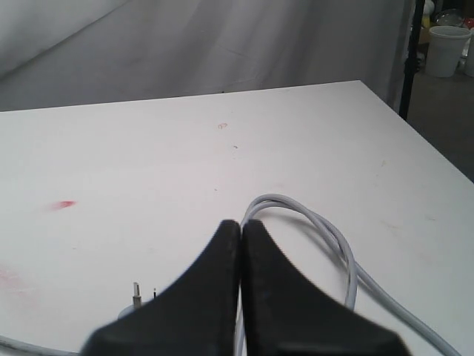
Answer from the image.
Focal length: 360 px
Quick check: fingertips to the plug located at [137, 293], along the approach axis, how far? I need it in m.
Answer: 0.125 meters
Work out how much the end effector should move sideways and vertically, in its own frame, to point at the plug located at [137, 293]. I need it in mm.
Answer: left 75 millimeters; down 116 millimeters
